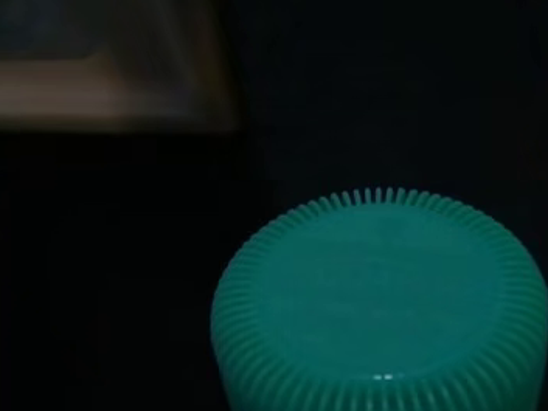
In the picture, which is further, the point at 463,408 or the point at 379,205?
the point at 379,205

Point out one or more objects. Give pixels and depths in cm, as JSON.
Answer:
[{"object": "green ribbed cap", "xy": [381, 340], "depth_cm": 6.0}]

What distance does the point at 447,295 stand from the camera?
0.064 m

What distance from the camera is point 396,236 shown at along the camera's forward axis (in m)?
0.071

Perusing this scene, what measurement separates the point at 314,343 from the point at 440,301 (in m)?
0.014

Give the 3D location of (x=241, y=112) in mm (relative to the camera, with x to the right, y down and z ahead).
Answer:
(-32, -93, 641)

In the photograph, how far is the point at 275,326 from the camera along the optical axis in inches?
2.52

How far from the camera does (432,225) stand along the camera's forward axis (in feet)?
0.236

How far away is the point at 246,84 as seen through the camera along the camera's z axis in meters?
0.653

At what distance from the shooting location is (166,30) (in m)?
0.446

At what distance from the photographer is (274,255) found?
0.235ft

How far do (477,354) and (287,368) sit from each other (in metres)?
0.019

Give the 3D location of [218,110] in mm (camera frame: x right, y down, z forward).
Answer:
(-51, -87, 594)

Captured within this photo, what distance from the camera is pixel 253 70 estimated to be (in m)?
0.658
